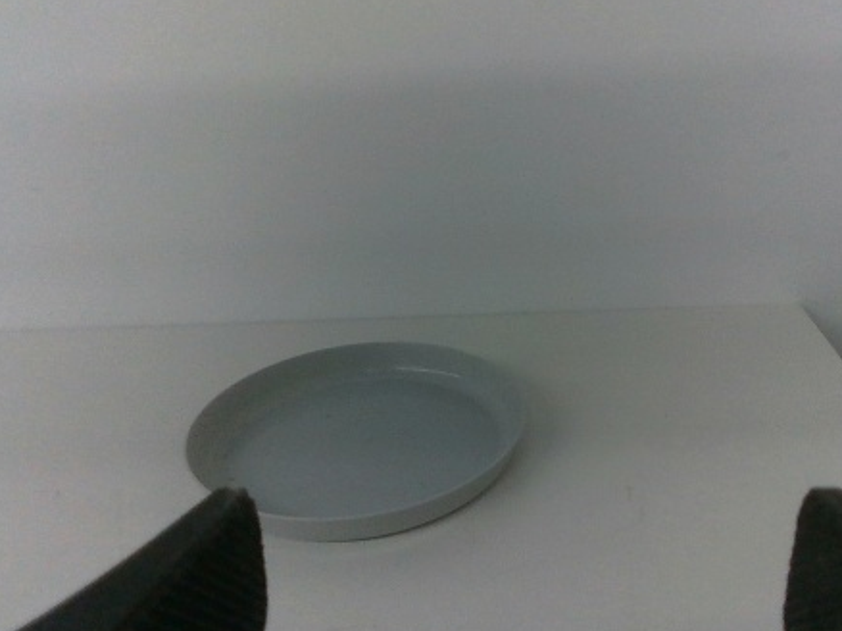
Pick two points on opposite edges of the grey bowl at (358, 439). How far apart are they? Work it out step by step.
Actual size ≈ 18.3 cm
Edges: (191, 469), (525, 414)
Size in the image = √((525 - 191)² + (469 - 414)²) = 338 px
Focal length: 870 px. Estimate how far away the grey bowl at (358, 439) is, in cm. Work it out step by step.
Distance from the camera = focal length × actual size / size in the image = 870 × 18.3 / 338 = 47.1 cm
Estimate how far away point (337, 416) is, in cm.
51.5
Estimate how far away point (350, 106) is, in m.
0.603
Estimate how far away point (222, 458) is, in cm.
47.5
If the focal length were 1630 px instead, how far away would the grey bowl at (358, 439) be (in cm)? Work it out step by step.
Distance from the camera = focal length × actual size / size in the image = 1630 × 18.3 / 338 = 88.3 cm
